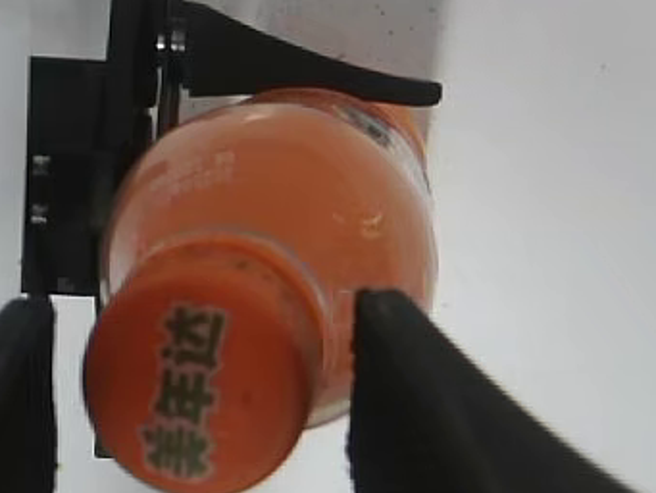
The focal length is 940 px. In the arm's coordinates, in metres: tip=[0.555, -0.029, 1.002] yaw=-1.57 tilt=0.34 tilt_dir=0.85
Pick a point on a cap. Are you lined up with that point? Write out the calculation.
Cap: at (201, 382)
Going straight down, the gripper lands at: (204, 364)
Error right in the image: about 0.002 m
Error up in the image: about 0.003 m
Image right, in the arm's axes = (cos(yaw), sin(yaw)) = (cos(-1.57), sin(-1.57)) = (0.001, -1.000)
Image up, in the arm's axes = (-sin(yaw), cos(yaw)) = (1.000, 0.001)
Move = error right * image right + error up * image up = 0.002 * (0.001, -1.000) + 0.003 * (1.000, 0.001) = (0.003, -0.002) m
Target = tip + move = (0.555, -0.029) + (0.003, -0.002) = (0.558, -0.031) m
Distance to move = sqrt(0.003^2 + (-0.002)^2) = 0.004 m
Lined up (within 0.02 m)? 0.004 < 0.02, so yes
